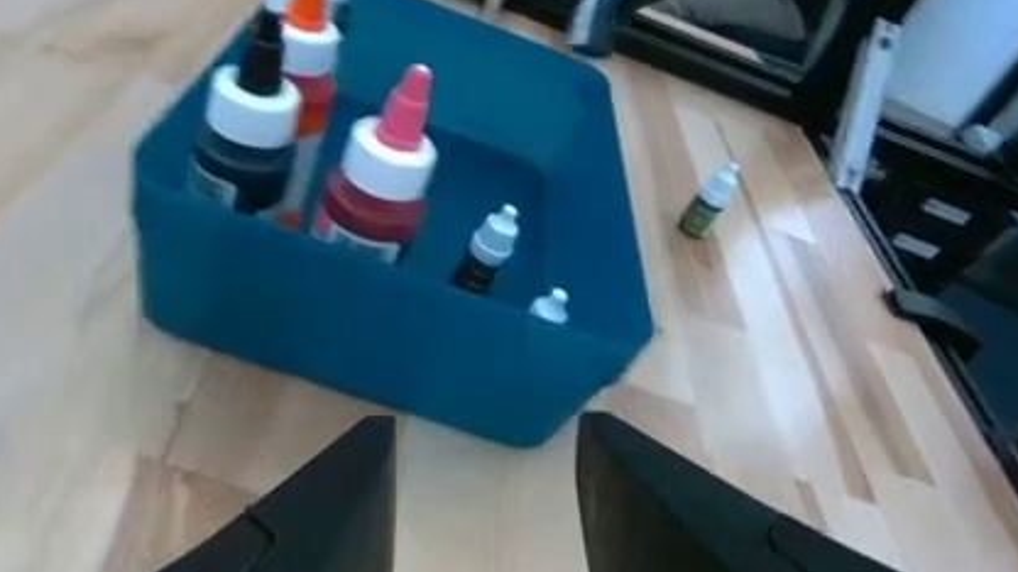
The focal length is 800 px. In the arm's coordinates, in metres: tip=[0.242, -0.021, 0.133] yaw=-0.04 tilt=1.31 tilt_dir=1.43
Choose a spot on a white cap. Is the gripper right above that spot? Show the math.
White cap: pixel (385, 172)
Spot straight below the gripper: below the image
Gap right in the image ≈ -0.010 m
Gap up in the image ≈ 0.149 m
Image right, in the arm's axes = (cos(yaw), sin(yaw)) = (cos(-0.04), sin(-0.04)) = (0.999, -0.040)
Image up, in the arm's axes = (-sin(yaw), cos(yaw)) = (0.040, 0.999)
Move = gap right * image right + gap up * image up = -0.010 * (0.999, -0.040) + 0.149 * (0.040, 0.999) = (-0.004, 0.149) m
Goal = tip + move = (0.242, -0.021) + (-0.004, 0.149) = (0.238, 0.128) m
Length of the move = sqrt((-0.004)^2 + 0.149^2) = 0.149 m
Lined up (within 0.02 m)? 0.149 >= 0.02, so no
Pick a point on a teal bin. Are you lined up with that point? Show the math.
Teal bin: pixel (363, 323)
Spot straight below the gripper: below the image
Gap right in the image ≈ 0.000 m
Gap up in the image ≈ 0.144 m
Image right, in the arm's axes = (cos(yaw), sin(yaw)) = (cos(-0.04), sin(-0.04)) = (0.999, -0.040)
Image up, in the arm's axes = (-sin(yaw), cos(yaw)) = (0.040, 0.999)
Move = gap right * image right + gap up * image up = 0.000 * (0.999, -0.040) + 0.144 * (0.040, 0.999) = (0.006, 0.144) m
Goal = tip + move = (0.242, -0.021) + (0.006, 0.144) = (0.248, 0.123) m
Length of the move = sqrt(0.006^2 + 0.144^2) = 0.144 m
Lined up (within 0.02 m)? 0.144 >= 0.02, so no
